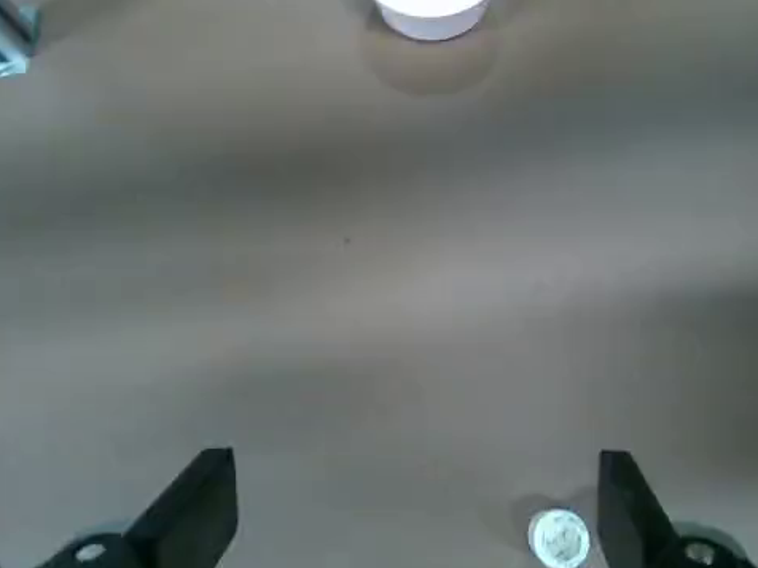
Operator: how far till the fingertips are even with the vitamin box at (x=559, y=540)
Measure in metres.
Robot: 0.197 m in the pointing direction.
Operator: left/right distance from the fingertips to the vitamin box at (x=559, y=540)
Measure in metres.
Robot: Approximately 0.068 m right.
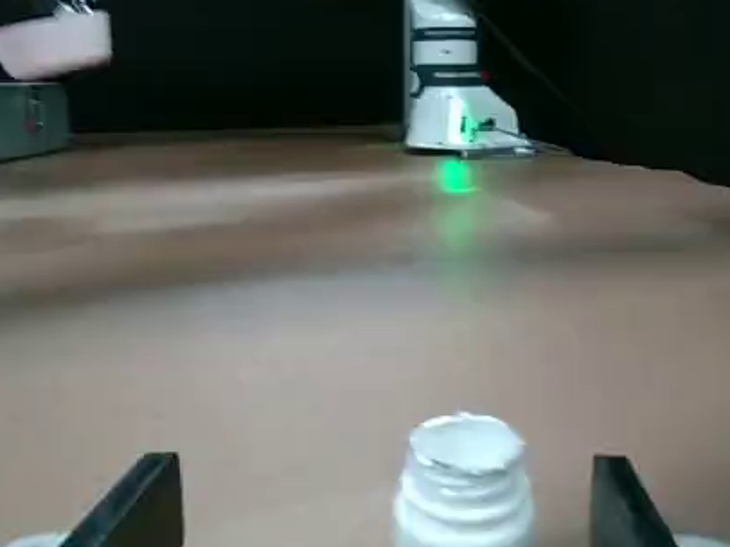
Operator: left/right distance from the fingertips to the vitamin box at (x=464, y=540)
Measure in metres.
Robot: Approximately 0.017 m right.
